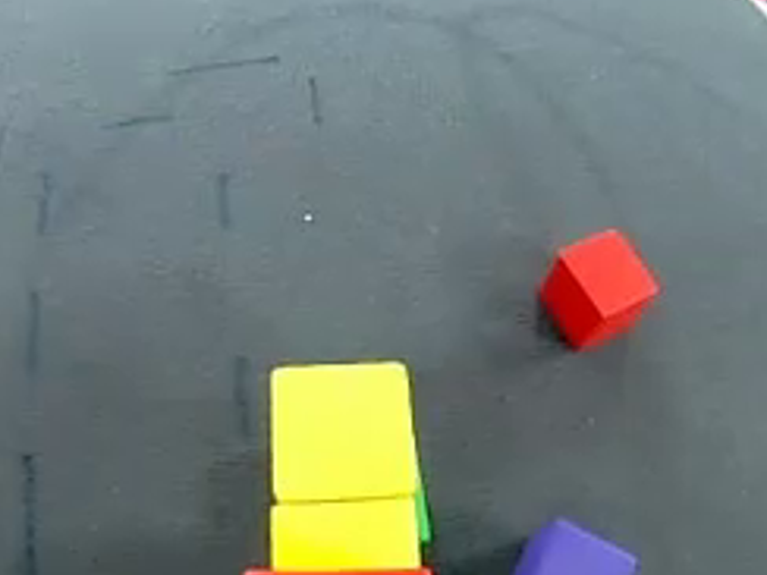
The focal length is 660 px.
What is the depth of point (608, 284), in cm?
22.7
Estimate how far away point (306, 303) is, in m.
0.259
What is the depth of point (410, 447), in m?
0.142
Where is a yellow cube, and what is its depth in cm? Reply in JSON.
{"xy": [341, 422], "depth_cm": 14.4}
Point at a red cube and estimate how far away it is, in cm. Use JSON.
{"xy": [598, 287], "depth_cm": 22.6}
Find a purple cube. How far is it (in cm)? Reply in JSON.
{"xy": [573, 570], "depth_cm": 18.6}
